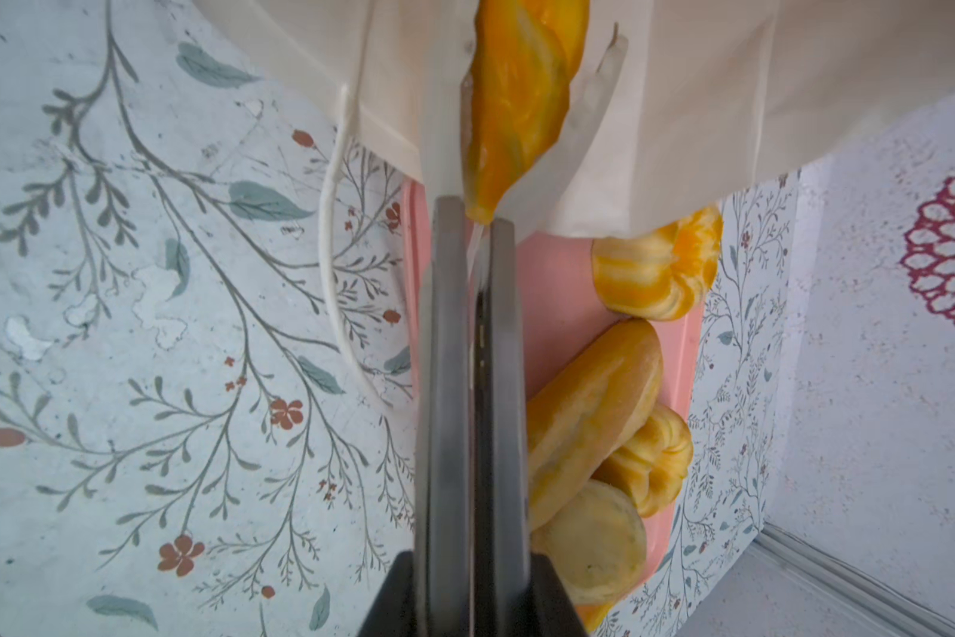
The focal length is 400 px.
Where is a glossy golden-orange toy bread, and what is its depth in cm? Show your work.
Pixel: (592, 407)
Opposite edges: (546, 385), (614, 450)
Size in the image = sqrt((614 - 546)**2 + (450 - 385)**2) = 94 px
True size ~ 5.8 cm
Depth = focal length * true size / size in the image = 400 * 5.8 / 94 = 24.7 cm
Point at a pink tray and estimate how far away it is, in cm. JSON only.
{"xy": [568, 317], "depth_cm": 27.6}
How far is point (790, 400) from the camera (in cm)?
56.2
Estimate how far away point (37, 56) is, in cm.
12.5
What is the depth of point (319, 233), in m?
0.181
